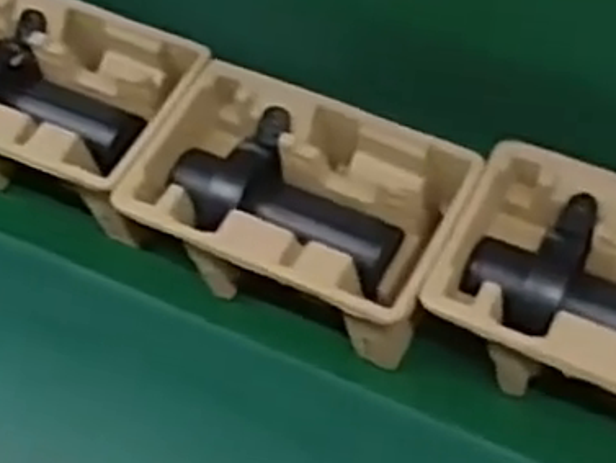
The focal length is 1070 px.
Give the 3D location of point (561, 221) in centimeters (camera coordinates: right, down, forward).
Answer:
(17.1, -0.7, 71.7)

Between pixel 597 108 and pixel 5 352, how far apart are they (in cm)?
89.2

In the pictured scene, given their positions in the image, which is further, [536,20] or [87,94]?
[536,20]

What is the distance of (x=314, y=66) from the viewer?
4.841ft

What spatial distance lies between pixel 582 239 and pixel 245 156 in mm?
237

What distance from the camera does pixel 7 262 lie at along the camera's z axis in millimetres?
908

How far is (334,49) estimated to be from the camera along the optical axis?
1478mm

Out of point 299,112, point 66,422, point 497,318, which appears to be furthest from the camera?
point 66,422

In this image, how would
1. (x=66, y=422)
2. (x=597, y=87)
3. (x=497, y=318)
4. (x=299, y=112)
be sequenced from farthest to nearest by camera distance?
(x=597, y=87) → (x=66, y=422) → (x=299, y=112) → (x=497, y=318)

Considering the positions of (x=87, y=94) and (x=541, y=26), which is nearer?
(x=87, y=94)

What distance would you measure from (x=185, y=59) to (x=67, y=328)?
10.00 inches

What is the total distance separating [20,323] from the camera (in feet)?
2.97

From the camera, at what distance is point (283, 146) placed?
0.77m

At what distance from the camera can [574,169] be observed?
0.71 metres

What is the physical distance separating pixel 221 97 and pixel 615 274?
0.32 metres

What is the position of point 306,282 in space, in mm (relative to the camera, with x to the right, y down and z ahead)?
(-1, 33, 703)

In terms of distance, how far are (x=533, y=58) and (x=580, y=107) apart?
95mm

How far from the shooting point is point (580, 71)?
146.1cm

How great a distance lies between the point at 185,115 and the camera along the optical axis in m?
0.81

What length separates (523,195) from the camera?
29.20 inches

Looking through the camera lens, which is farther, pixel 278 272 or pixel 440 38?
pixel 440 38

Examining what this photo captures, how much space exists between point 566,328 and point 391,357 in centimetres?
14.9

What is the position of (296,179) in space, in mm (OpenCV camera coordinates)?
(-8, -38, 781)
